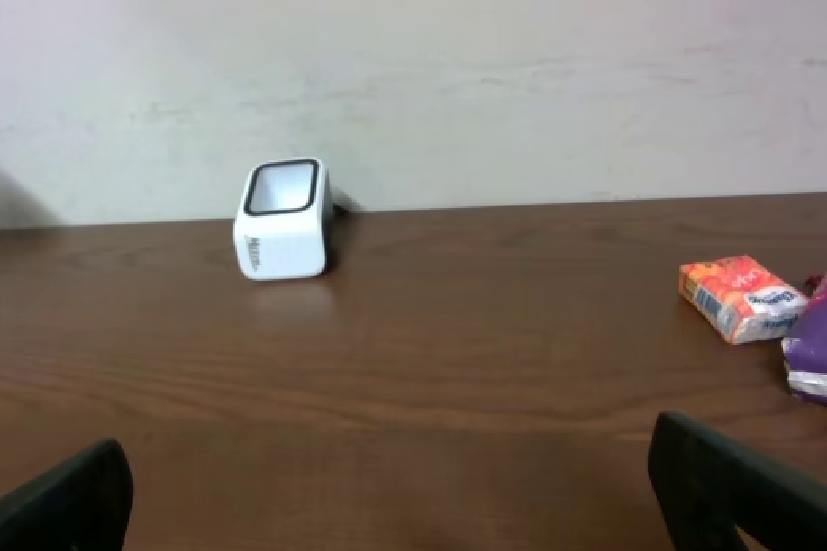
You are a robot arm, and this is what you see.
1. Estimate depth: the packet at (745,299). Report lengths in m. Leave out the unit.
0.355
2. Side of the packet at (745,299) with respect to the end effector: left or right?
right
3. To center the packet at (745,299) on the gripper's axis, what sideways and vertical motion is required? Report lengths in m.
right: 0.256; down: 0.086
